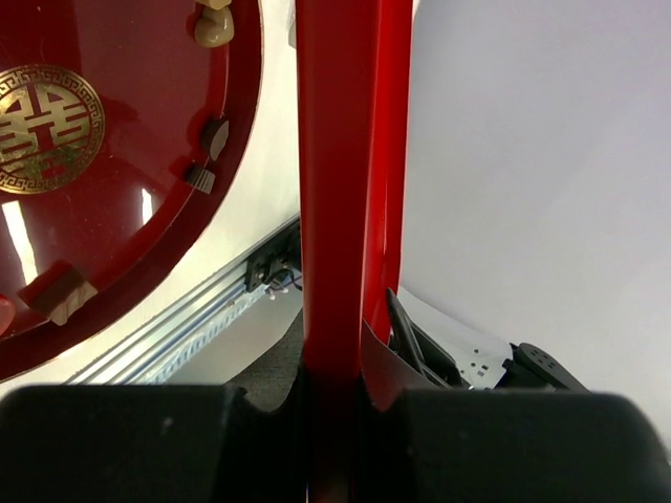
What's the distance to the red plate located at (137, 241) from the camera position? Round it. Around 32 centimetres.
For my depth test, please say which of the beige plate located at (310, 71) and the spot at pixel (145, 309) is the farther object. No beige plate in this image.
